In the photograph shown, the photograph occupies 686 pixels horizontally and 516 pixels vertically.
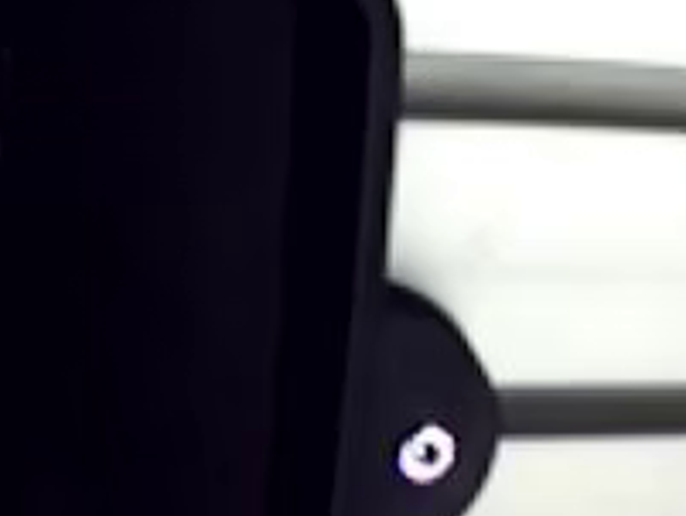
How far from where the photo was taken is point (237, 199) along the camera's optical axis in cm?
17.2

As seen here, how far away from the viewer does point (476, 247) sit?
18.7cm

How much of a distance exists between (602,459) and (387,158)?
74 millimetres

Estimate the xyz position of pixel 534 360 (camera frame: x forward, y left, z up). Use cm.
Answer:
(19.6, -2.9, -1.5)

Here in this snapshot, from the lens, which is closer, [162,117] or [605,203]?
[162,117]

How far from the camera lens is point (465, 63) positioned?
0.179m

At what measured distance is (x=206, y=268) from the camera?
0.573ft

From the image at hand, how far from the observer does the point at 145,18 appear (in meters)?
0.160

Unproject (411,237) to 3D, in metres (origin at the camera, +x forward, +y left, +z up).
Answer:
(0.184, -0.010, 0.003)

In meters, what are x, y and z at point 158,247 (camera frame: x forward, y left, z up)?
(0.172, 0.024, 0.001)

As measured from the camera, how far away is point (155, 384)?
0.180 meters

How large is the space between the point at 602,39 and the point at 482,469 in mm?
64

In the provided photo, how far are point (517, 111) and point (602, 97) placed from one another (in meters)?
0.013

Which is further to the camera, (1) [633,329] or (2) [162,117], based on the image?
(1) [633,329]

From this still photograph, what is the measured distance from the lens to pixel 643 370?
20.0cm

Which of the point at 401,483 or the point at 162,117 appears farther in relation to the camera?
the point at 401,483

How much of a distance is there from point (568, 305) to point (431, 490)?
3.4cm

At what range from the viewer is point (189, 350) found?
0.179m

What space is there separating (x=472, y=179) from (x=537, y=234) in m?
0.013

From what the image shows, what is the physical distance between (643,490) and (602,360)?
0.089 ft

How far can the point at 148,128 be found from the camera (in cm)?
16.6
